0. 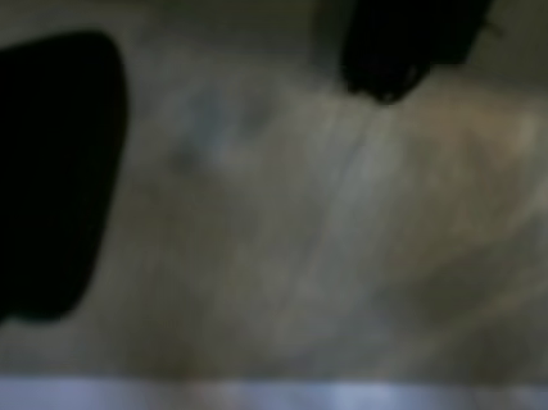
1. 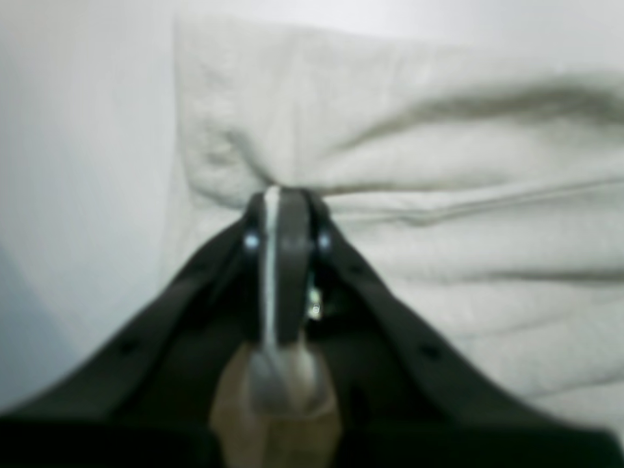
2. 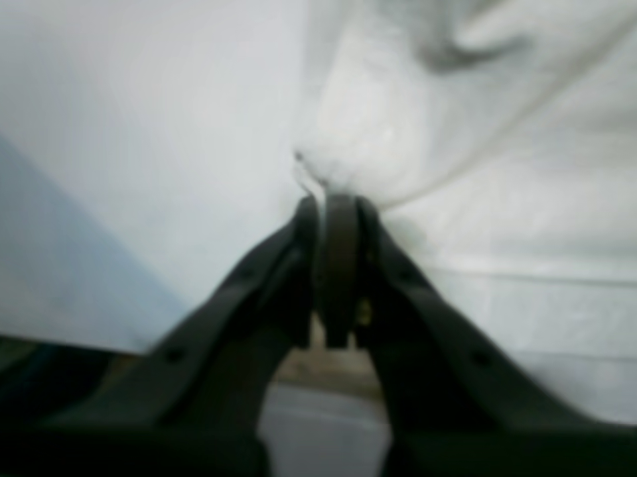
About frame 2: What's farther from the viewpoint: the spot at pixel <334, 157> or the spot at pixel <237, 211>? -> The spot at pixel <237, 211>.
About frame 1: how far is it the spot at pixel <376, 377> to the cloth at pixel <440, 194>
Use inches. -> 2.6 inches.
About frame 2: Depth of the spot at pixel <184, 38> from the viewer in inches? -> 4.1 inches.
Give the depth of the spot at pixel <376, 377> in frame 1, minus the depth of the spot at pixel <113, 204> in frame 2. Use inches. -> -2.8 inches.
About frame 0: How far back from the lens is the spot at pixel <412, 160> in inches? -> 34.0 inches.
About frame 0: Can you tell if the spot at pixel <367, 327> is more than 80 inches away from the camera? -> Nope.
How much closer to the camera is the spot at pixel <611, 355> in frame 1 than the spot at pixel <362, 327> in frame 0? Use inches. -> 39.1 inches.
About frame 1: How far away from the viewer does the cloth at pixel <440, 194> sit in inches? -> 4.5 inches.
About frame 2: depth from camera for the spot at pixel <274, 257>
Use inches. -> 3.6 inches.
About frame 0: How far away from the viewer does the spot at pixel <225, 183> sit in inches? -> 34.5 inches.
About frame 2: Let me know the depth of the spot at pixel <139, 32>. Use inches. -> 4.2 inches.
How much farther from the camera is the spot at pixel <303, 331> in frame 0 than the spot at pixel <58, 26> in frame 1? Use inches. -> 39.1 inches.
